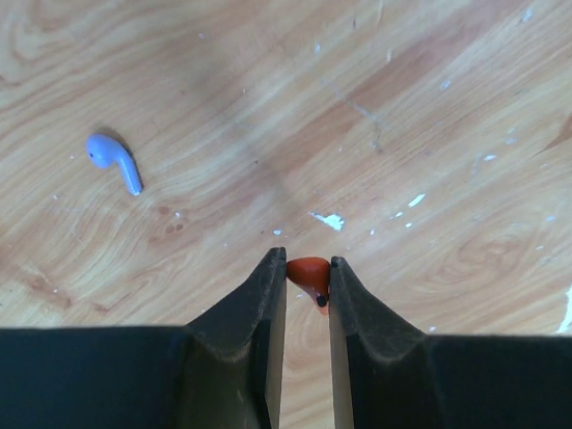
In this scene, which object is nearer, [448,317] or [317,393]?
[448,317]

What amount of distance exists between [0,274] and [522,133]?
28.3 centimetres

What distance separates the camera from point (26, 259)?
0.23m

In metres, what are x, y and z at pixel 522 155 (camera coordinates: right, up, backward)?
(0.108, 0.027, -0.177)

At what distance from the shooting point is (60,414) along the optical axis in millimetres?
31

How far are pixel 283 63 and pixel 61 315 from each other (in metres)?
0.19

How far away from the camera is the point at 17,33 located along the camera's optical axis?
180 mm

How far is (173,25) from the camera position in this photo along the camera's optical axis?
0.17 meters

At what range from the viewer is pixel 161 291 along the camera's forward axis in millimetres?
230

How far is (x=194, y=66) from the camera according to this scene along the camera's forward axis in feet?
0.58

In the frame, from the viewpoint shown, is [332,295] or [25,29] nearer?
[332,295]

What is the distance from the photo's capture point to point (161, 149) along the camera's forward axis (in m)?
0.20

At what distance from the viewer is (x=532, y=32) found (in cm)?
15.7

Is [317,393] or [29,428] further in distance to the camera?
[317,393]

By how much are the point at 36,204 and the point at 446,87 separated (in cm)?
20.8

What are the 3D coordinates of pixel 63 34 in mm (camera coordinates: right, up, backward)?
(-96, 77, -178)

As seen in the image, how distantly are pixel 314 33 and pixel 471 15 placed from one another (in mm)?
64
